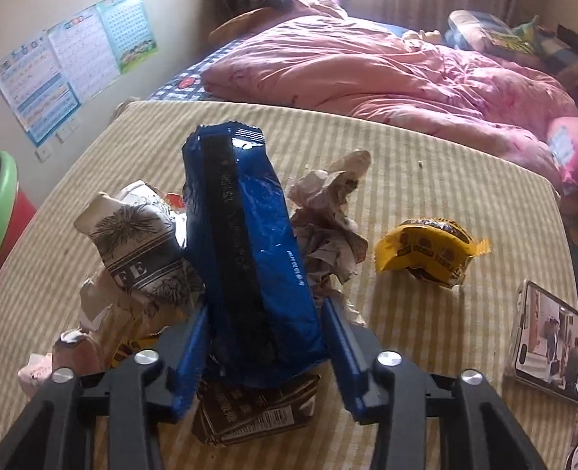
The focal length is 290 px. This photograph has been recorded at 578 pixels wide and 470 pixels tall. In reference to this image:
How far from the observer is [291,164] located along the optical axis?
0.236m

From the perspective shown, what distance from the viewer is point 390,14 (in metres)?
1.762

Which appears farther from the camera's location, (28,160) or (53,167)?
(53,167)

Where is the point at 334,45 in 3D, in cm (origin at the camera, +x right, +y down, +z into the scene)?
(16.4, -62.6, 81.5)

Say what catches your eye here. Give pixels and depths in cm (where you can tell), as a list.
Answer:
- brown wrapper (260,413): 10.7 cm
- yellow wrapper (431,248): 15.5 cm
- phone (563,344)
- pink quilt (383,70): 71.0 cm
- blue foil wrapper (251,244): 11.6 cm
- crumpled printed paper cup (138,248): 12.4 cm

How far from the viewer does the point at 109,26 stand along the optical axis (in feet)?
3.888

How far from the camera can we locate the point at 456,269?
14.5 cm

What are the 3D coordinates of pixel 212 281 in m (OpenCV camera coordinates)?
(-0.030, 0.019, 0.112)

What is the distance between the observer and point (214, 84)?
86.5 centimetres

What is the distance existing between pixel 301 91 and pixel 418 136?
0.561 m

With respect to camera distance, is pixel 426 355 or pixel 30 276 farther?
pixel 30 276

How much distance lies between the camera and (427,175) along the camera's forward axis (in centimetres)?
22.7

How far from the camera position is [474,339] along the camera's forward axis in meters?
0.149

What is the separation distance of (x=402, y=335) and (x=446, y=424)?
0.094m

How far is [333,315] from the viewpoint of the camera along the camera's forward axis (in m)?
0.105

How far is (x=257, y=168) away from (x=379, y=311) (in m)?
0.108

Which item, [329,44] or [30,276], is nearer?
[30,276]

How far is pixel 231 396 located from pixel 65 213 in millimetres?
237
